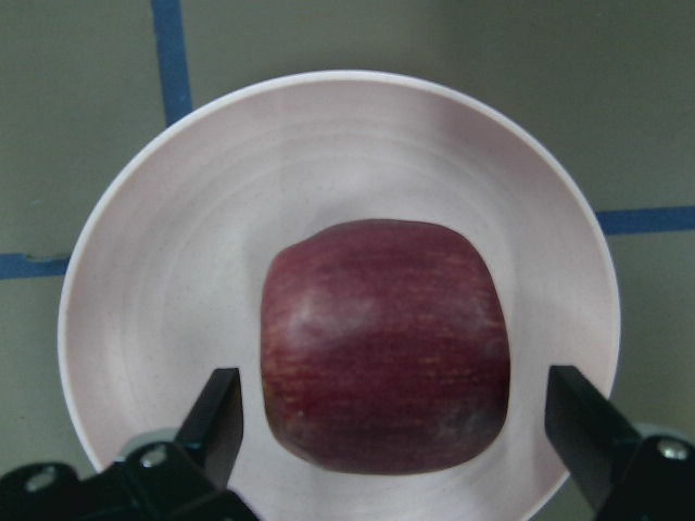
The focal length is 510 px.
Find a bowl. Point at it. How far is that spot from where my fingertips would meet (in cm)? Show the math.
Where the fingertips would meet: pixel (393, 382), depth: about 15.9 cm
Bowl: pixel (290, 156), depth: about 17.8 cm
Ahead = object depth - fingertip depth = 17.8 - 15.9 = 1.9 cm
Right of the fingertips: about -3.4 cm
Down from the fingertips: about -7.4 cm
Straight-line distance = sqrt(ahead^2 + right^2 + down^2) = sqrt(1.9^2 + (-3.4)^2 + (-7.4)^2) = 8.4 cm
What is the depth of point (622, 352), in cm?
21.6
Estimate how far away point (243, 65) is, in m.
0.179
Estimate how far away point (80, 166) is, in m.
0.184
